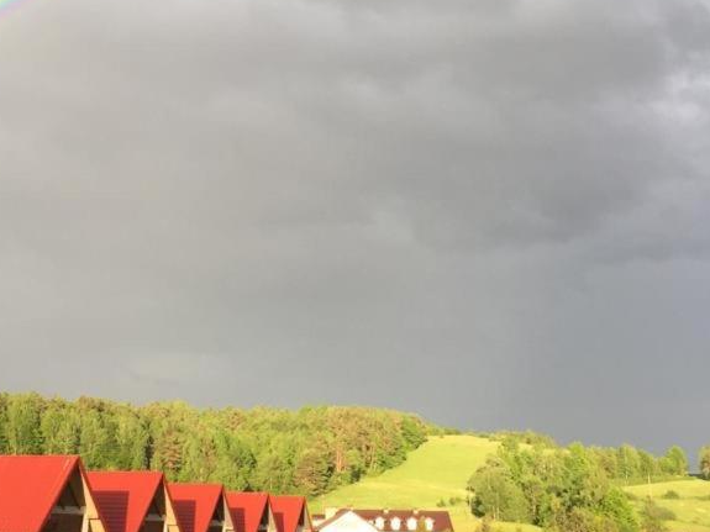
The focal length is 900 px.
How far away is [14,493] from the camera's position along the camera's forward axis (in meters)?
43.5

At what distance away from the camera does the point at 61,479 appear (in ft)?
144

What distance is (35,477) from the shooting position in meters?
44.5

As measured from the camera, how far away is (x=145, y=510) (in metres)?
52.0

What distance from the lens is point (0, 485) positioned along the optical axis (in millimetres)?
44235

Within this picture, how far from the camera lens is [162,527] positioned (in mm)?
54672

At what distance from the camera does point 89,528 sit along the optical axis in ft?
154

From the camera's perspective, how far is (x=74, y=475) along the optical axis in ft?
149
